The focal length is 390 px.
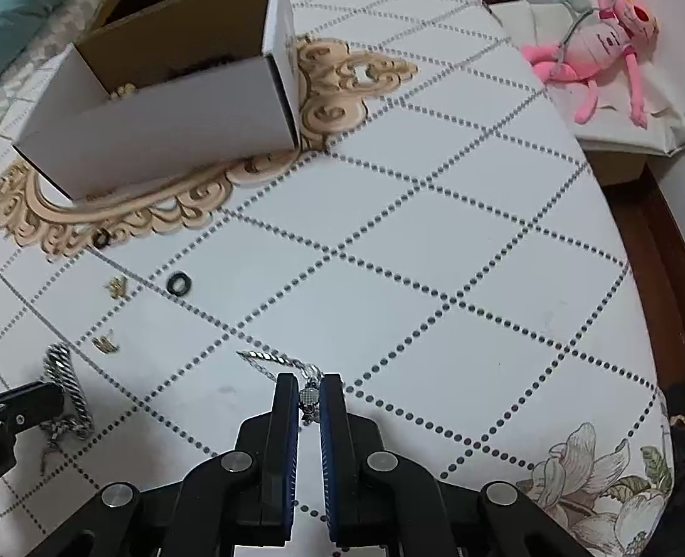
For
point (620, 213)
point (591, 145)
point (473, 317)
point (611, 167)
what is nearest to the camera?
point (473, 317)

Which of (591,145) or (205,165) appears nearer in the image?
(205,165)

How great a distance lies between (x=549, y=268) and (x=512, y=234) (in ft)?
0.085

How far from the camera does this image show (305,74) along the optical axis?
250 millimetres

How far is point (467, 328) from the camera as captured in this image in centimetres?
17.1

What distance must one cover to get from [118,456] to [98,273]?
0.363 feet

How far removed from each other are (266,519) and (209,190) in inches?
7.68

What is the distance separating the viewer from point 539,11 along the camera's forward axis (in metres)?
0.609

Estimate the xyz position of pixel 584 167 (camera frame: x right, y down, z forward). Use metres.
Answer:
(0.150, -0.068, 0.198)

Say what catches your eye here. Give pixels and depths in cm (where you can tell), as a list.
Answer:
- open white cardboard box (167, 127): 19.0 cm
- small pendant (309, 395)
- pink plush toy (600, 49): 50.3 cm

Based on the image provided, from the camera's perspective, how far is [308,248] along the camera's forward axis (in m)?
0.195

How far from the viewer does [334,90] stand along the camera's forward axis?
0.788ft

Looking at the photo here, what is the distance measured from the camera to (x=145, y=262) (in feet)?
0.662

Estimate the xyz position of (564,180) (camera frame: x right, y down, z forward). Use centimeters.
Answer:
(13.2, -5.7, 19.6)

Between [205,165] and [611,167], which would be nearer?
[205,165]

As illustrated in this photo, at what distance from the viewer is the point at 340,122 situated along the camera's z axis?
0.227 meters

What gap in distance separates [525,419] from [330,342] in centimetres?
9.7

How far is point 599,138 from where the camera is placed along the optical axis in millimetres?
498
